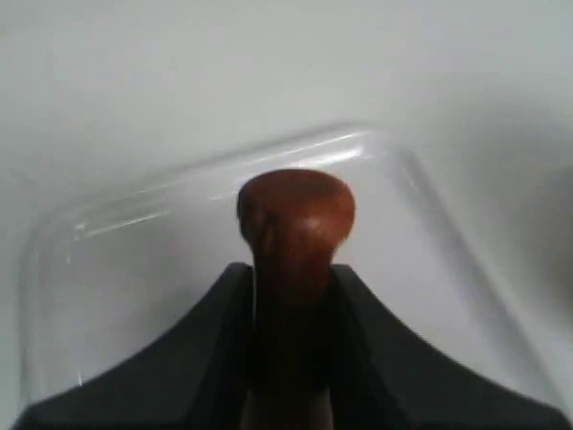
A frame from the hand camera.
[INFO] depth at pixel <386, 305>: 21 centimetres
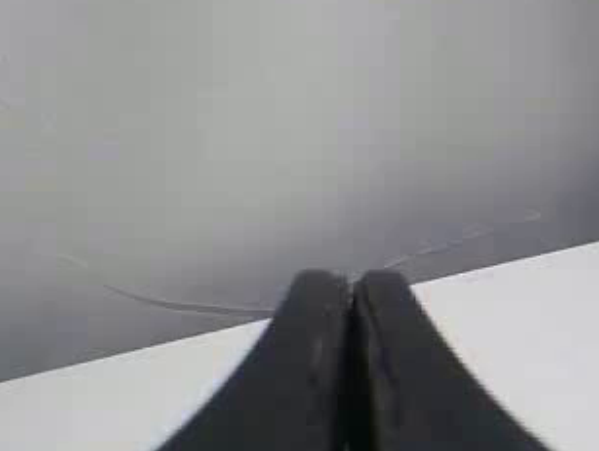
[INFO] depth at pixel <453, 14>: 79 centimetres
